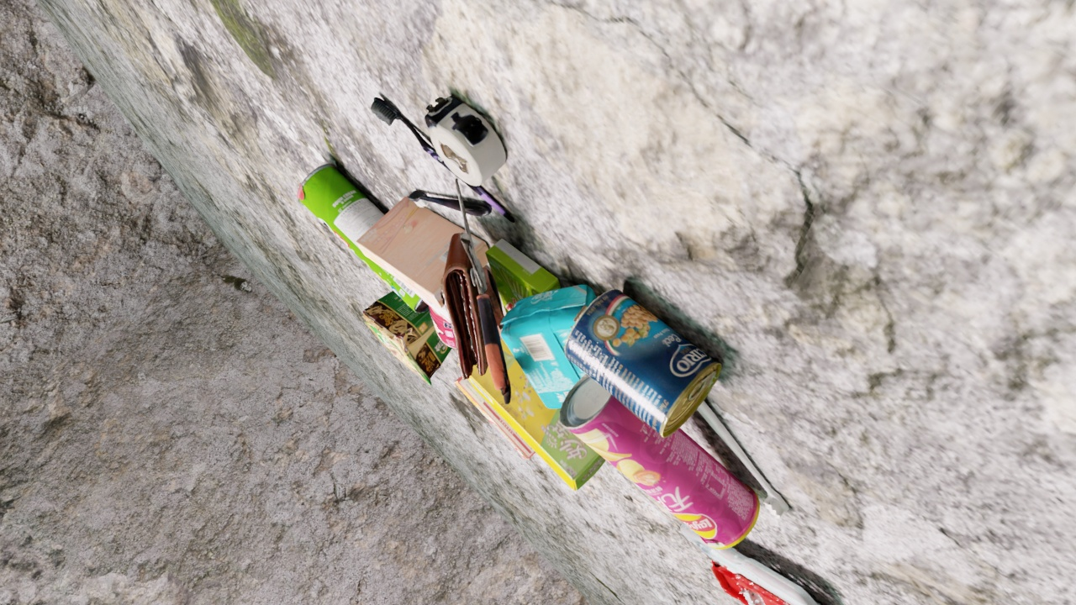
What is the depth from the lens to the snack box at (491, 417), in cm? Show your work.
Edge pixels: (457, 379), (531, 458)
True size across the view ≈ 15.8 cm
Apparent size = √((531 - 457)² + (458 - 379)²) = 108 px
Focal length ≈ 770 px
Distance = focal length × true size / apparent size = 770 × 15.8 / 108 = 112.6 cm
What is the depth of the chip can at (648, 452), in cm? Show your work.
Edge pixels: (572, 388), (749, 532)
True size across the view ≈ 21.6 cm
Apparent size = √((749 - 572)² + (532 - 388)²) = 228 px
Distance = focal length × true size / apparent size = 770 × 21.6 / 228 = 72.9 cm
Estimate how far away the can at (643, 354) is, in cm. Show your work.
Edge pixels: (578, 313), (699, 405)
True size across the view ≈ 12.6 cm
Apparent size = √((699 - 578)² + (405 - 313)²) = 152 px
Distance = focal length × true size / apparent size = 770 × 12.6 / 152 = 63.8 cm
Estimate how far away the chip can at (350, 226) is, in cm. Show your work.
Edge pixels: (299, 185), (424, 306)
True size across the view ≈ 23.5 cm
Apparent size = √((424 - 299)² + (306 - 185)²) = 174 px
Distance = focal length × true size / apparent size = 770 × 23.5 / 174 = 104.0 cm
